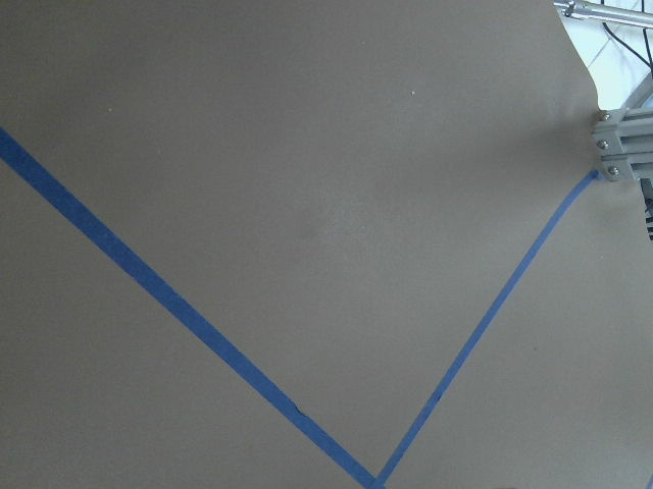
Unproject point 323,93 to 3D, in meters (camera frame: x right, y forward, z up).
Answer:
(-0.002, 0.305, 0.099)

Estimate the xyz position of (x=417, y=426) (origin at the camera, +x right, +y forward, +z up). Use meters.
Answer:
(0.072, 0.372, -0.141)

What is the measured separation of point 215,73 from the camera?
26.9 cm

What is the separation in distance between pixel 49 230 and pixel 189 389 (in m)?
0.116

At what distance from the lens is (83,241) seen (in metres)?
0.241

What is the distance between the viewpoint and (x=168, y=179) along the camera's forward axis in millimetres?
261

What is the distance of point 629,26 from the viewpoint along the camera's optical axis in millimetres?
655

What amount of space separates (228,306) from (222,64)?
0.141 metres

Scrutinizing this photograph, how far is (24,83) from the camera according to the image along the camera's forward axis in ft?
0.731

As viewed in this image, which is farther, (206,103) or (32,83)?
(206,103)

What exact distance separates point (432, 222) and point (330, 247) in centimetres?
9.2

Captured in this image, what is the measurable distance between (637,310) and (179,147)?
0.524 m

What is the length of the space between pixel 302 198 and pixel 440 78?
14.7cm

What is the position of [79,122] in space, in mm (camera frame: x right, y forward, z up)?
(-124, 236, 62)

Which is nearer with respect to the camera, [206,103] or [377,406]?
[206,103]

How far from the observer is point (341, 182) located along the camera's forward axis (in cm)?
31.8

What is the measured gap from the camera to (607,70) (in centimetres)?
63.8

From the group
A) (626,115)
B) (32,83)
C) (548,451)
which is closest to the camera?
(32,83)

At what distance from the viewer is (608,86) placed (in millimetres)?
642

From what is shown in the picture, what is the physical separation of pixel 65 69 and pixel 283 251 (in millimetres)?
151

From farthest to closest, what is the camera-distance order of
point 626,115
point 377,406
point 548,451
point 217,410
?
point 548,451, point 626,115, point 377,406, point 217,410

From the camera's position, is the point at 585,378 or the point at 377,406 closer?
the point at 377,406

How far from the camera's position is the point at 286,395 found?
1.013 ft
